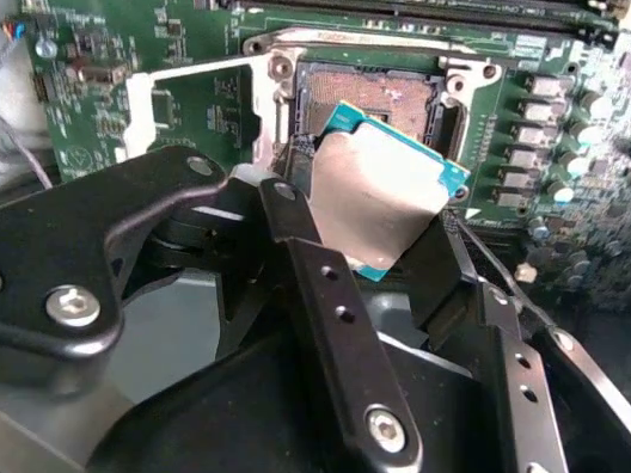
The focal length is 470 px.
### I'd like the distance from the camera to pixel (452, 72). [cm]
18.1 cm

### I'd like the distance from the camera to pixel (224, 45). [cm]
19.0 cm

### I'd like the distance from the camera to pixel (611, 418). [cm]
9.3 cm

### I'd like the distance from the camera to pixel (416, 308). [cm]
13.9 cm

